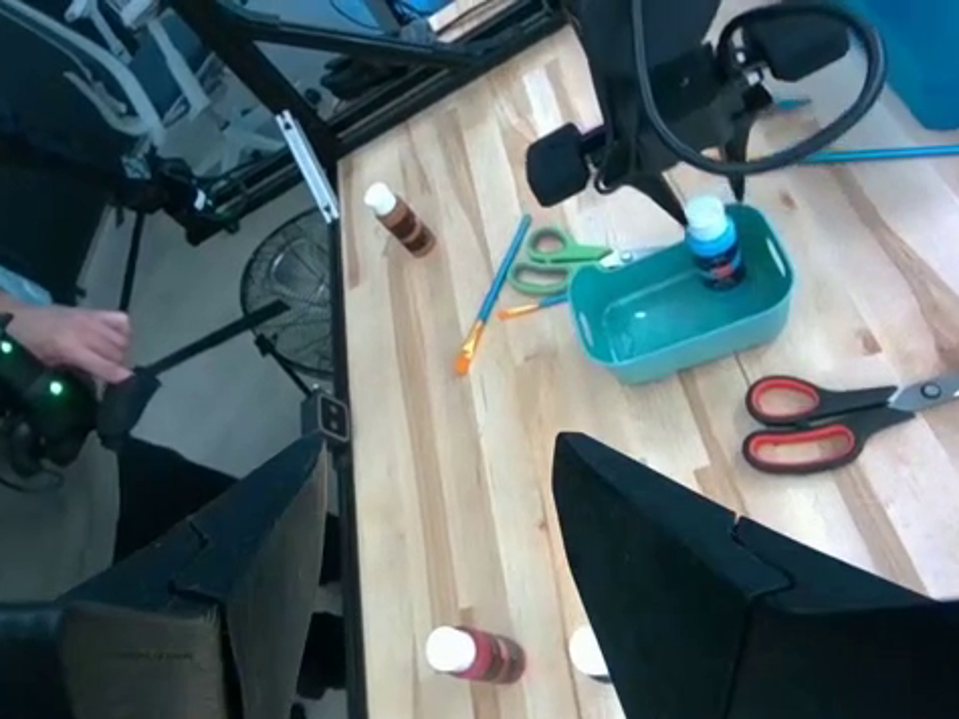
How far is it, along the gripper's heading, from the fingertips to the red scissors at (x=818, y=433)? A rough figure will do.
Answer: Around 0.30 metres forward.
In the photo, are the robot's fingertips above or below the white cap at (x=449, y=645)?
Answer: The robot's fingertips appear above the white cap at (x=449, y=645) in the photo.
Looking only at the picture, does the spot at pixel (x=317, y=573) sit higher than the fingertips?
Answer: No.
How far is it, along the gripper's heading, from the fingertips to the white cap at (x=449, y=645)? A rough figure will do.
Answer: Around 0.24 metres forward.
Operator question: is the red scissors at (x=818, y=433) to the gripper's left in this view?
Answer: No
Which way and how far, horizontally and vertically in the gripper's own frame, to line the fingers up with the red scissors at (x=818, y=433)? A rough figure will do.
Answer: Move 0.28 metres right and 0.15 metres down.
